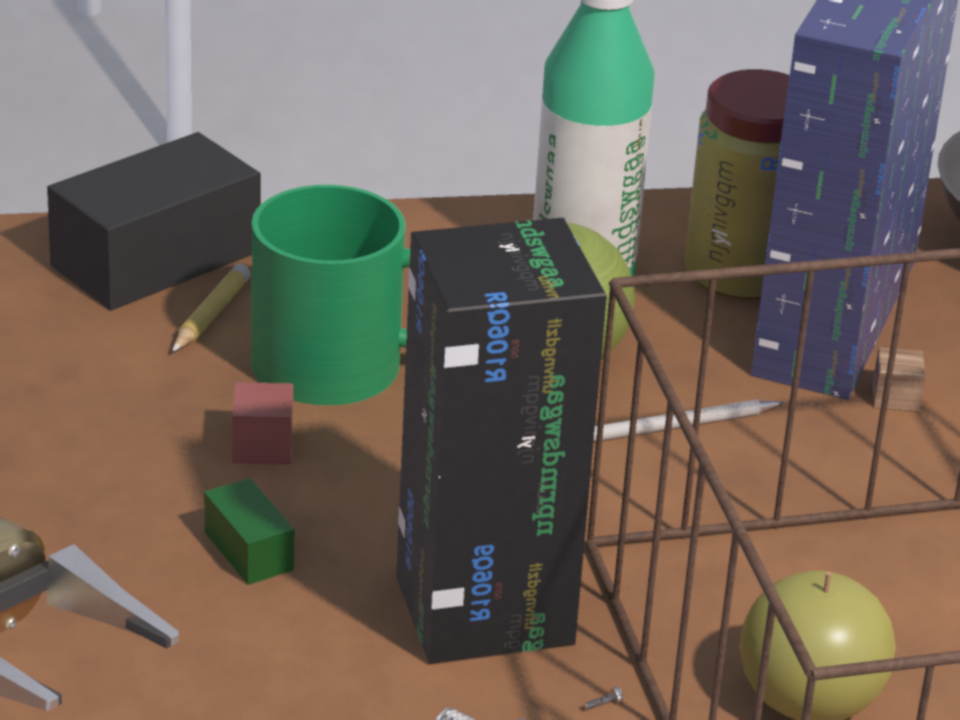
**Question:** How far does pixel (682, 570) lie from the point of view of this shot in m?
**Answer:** 1.33 meters

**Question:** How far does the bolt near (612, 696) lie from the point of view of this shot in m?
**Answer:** 1.24 meters

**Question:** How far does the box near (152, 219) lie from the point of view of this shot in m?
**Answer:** 1.48 meters

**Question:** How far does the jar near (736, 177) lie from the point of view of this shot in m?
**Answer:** 1.48 meters

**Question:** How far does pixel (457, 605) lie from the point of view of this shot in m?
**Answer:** 1.24 meters

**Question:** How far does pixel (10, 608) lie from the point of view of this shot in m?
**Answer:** 1.11 meters

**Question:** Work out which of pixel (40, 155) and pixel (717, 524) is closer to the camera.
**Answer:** pixel (717, 524)

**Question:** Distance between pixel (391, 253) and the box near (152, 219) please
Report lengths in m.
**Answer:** 0.16 meters

